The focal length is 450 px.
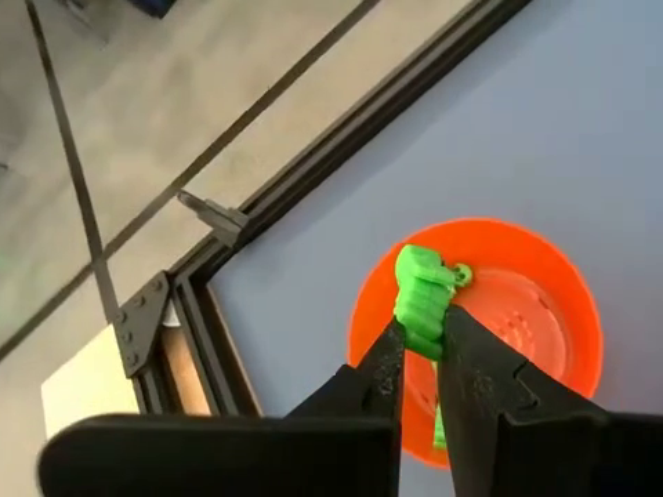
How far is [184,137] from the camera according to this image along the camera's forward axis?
185.7cm

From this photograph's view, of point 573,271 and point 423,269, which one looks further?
point 573,271

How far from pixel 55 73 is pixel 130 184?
4.360 feet

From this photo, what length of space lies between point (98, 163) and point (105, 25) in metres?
0.99

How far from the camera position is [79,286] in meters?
1.88

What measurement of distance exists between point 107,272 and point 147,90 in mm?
890

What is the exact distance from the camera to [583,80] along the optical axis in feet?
0.84

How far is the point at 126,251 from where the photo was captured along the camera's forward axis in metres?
1.80

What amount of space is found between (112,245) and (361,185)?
5.864ft

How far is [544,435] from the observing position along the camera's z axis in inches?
2.01

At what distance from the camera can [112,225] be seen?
1.91m

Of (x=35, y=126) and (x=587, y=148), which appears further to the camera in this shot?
(x=35, y=126)

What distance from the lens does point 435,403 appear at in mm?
233

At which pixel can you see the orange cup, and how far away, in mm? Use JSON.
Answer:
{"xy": [522, 325], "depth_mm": 228}

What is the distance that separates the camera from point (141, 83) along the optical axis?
218.3 cm

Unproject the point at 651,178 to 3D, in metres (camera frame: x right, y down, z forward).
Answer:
(0.167, -0.037, 0.222)

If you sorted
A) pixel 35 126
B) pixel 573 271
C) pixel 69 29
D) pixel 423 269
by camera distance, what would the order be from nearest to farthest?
pixel 423 269
pixel 573 271
pixel 35 126
pixel 69 29

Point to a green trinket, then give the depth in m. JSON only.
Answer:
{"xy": [419, 287], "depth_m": 0.106}

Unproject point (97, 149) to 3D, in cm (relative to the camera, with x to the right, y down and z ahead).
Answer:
(-110.2, -46.6, 218.2)
